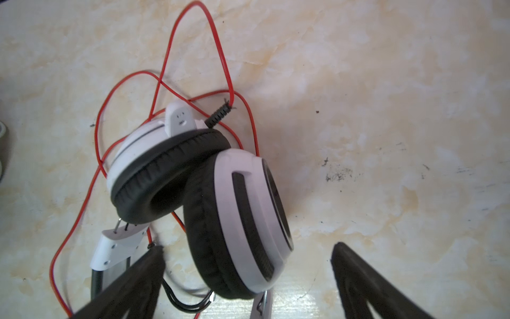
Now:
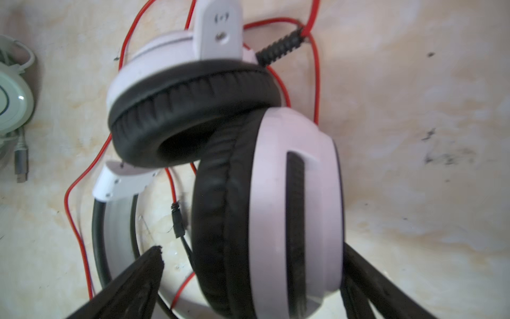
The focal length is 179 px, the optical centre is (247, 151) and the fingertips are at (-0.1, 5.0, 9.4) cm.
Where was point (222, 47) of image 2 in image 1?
[183, 127]
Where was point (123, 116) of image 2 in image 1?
[126, 184]
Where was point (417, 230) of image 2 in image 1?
[329, 228]
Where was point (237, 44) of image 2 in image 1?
[191, 123]
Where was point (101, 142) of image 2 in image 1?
[76, 200]
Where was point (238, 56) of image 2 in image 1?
[194, 128]
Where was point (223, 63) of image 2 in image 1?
[186, 134]
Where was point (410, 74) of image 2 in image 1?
[308, 124]
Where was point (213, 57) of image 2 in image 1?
[179, 133]
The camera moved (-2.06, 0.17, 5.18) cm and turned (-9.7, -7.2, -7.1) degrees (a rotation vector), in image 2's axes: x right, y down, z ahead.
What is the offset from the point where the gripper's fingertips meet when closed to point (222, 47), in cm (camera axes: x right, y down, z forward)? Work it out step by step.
In image 1: (183, 127)
Lens distortion: small, but non-square pixels can throw off triangulation
Estimated depth ≈ 7.5 cm
Right of the camera ≈ -1.0 cm
Down from the camera ≈ -4.0 cm
Offset = (right, down, depth) - fingertips = (-1.0, -4.0, 7.5) - (-0.1, 5.0, 9.4) = (-0.9, -9.0, -1.9) cm
Is that point where the fingertips would close? no
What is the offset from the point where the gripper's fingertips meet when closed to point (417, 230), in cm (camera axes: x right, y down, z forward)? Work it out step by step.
In image 1: (329, 228)
Lens distortion: small
With the camera's turn undone = (329, 228) rotated by (9.7, 7.2, 7.1) degrees = (343, 209)
Shift in x = 343 - 417 = -74 px
Pixels from centre = 343 - 247 = 96 px
Depth = (focal length × move right - pixels from centre × move ahead) / shift = (179 × (-2.06) - 96 × 5.18) / (-74) = (-368.74 - 497.28) / (-74) = -866.02 / (-74) = 11.7 cm
Right of the camera ≈ 11.1 cm
Down from the camera ≈ 4.8 cm
Offset = (right, down, depth) - fingertips = (11.1, 4.8, 11.7) - (-0.1, 5.0, 9.4) = (11.2, -0.2, 2.3) cm
Is that point where the fingertips would close? no
